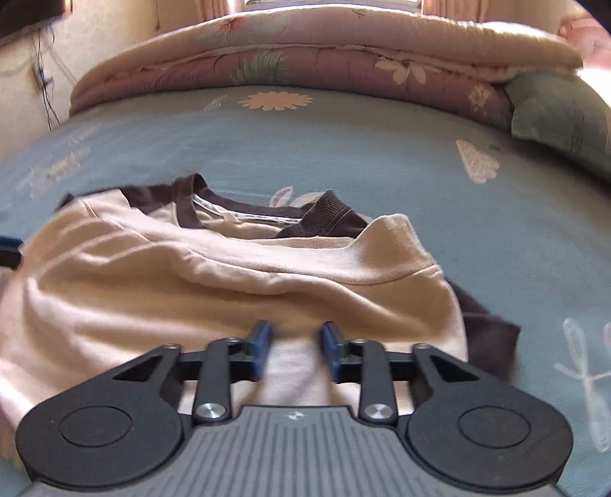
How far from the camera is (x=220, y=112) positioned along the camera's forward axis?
475 millimetres

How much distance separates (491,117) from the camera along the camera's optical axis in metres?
0.455

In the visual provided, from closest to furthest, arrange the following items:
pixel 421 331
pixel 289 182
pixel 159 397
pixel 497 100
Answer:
pixel 159 397
pixel 421 331
pixel 289 182
pixel 497 100

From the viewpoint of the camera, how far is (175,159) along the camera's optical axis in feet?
1.147

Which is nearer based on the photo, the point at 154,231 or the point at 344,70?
the point at 154,231

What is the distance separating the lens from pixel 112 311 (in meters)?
0.146

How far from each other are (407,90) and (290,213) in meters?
0.505

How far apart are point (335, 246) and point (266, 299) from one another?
6.2 centimetres

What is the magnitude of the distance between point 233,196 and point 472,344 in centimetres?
24.7

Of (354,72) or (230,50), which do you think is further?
(230,50)

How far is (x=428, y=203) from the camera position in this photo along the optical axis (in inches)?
10.38

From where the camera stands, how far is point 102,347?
129 mm

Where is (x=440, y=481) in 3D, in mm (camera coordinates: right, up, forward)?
(27, -41, 35)

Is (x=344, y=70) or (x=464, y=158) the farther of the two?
(x=344, y=70)

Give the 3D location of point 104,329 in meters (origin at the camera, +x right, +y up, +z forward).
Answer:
(-0.113, -0.040, 0.138)

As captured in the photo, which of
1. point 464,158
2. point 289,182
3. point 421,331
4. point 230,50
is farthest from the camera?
point 230,50

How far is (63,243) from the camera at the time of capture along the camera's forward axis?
17.1 centimetres

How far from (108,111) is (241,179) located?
0.765 m

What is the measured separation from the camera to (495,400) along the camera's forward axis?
51mm

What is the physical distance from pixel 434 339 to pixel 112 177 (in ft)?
1.388

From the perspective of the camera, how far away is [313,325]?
0.466 feet

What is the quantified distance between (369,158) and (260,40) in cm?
52.7

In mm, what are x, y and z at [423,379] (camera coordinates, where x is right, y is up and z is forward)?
(35, -33, 68)
